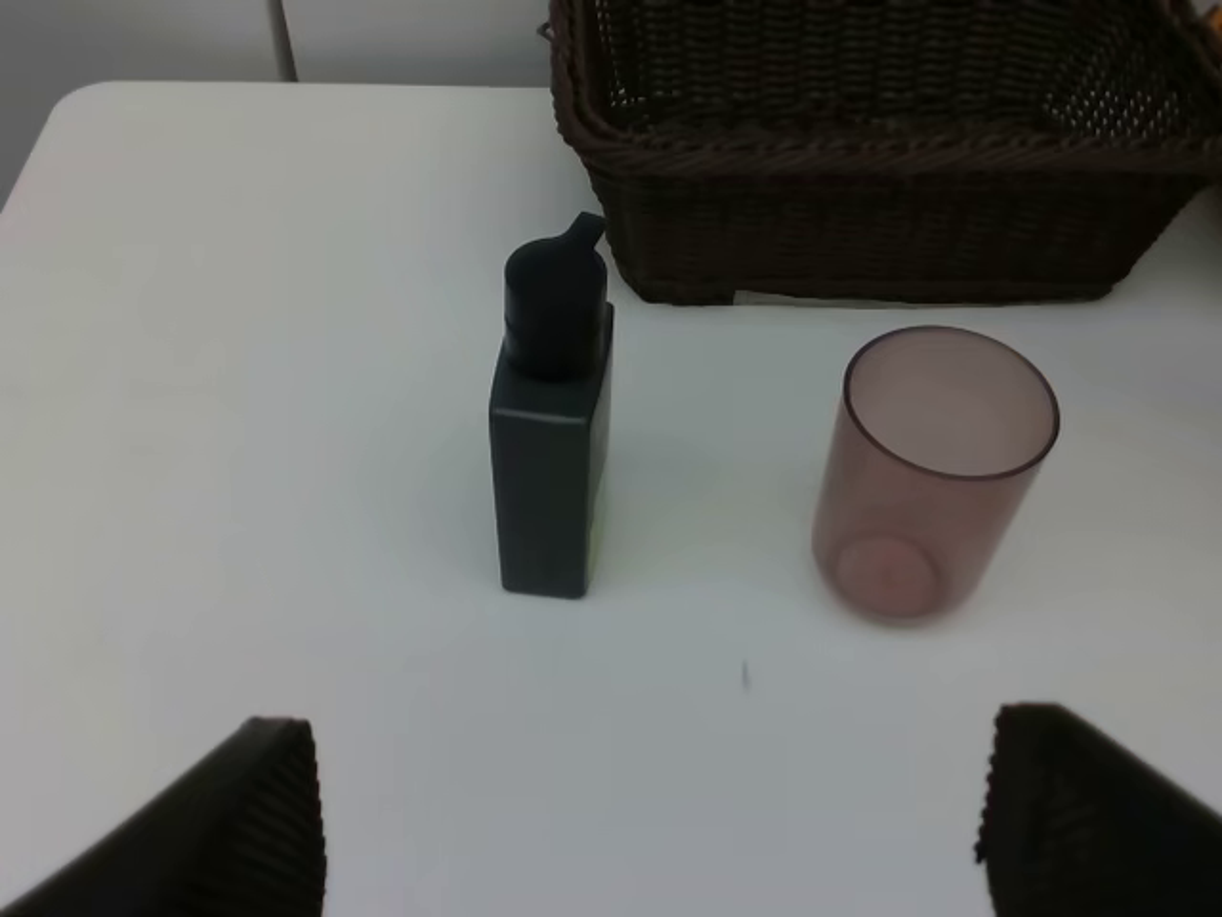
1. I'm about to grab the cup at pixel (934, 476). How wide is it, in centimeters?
6.3
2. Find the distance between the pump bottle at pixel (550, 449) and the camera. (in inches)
14.7
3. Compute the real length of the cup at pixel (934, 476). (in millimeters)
110
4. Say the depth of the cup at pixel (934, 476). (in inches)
14.1
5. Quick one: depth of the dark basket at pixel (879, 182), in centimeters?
47.7
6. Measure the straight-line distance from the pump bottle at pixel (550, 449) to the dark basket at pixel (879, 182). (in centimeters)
19.9
